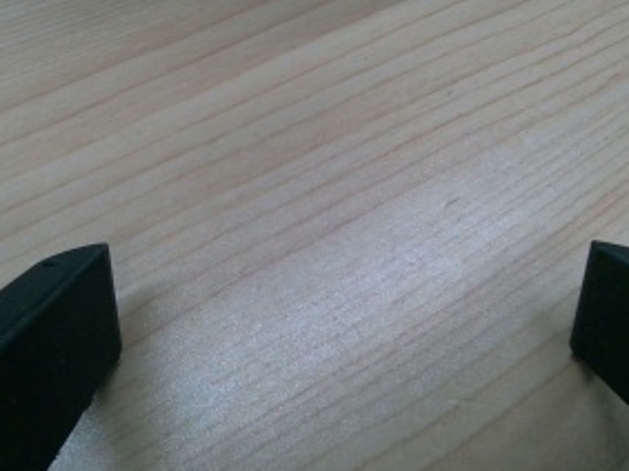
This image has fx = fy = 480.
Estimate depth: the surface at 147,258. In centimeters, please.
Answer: 10.0
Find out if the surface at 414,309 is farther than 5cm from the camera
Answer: Yes
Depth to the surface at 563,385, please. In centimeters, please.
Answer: 9.2
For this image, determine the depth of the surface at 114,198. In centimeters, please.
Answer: 10.6
